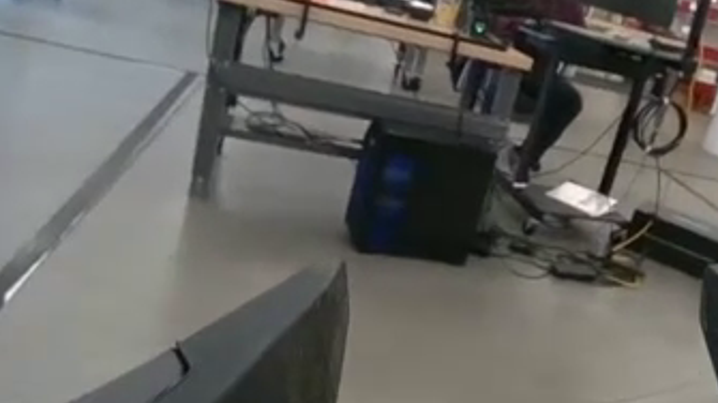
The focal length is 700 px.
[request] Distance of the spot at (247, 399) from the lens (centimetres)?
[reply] 7.3 centimetres
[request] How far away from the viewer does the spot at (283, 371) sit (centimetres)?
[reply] 8.2 centimetres
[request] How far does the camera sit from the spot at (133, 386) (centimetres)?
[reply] 7.2 centimetres
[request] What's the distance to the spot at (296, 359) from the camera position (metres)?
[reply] 0.085 metres
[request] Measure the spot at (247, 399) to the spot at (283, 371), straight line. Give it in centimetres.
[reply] 0.9 centimetres
